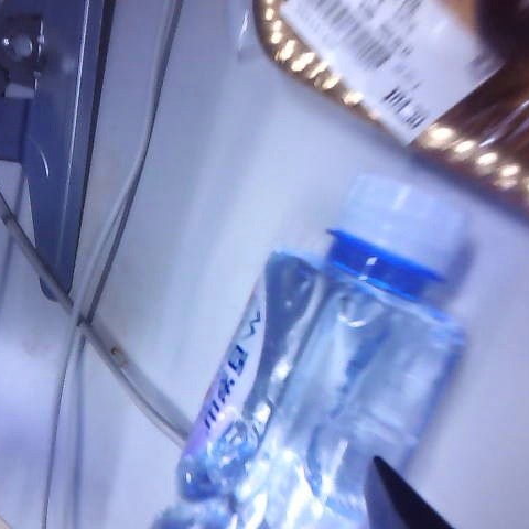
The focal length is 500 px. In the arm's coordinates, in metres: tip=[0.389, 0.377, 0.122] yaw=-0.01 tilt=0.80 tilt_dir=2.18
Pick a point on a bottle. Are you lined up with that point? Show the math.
Bottle: at (342, 355)
Where the gripper would land if it went straight down: (296, 405)
Offset right in the picture ≈ 0.013 m
Offset up in the picture ≈ 0.016 m
Picture right, in the arm's axes = (cos(yaw), sin(yaw)) = (cos(-0.01), sin(-0.01)) = (1.000, -0.010)
Picture up, in the arm's axes = (-sin(yaw), cos(yaw)) = (0.010, 1.000)
Move = offset right × picture right + offset up × picture up = 0.013 × (1.000, -0.010) + 0.016 × (0.010, 1.000) = (0.013, 0.016) m
Goal = tip + move = (0.389, 0.377) + (0.013, 0.016) = (0.402, 0.393) m
Distance to move = √(0.013² + 0.016²) = 0.021 m
Lined up (within 0.02 m)? 0.021 ≥ 0.02, so no
